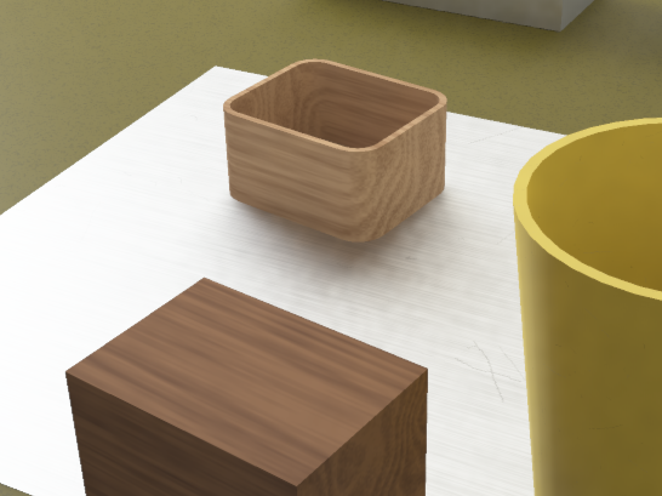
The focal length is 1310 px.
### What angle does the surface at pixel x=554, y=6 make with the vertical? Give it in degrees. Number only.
0

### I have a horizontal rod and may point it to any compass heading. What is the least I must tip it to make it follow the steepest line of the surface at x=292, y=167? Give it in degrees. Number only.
90

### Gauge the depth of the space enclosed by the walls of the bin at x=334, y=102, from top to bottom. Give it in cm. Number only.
3.5

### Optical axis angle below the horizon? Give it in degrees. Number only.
31

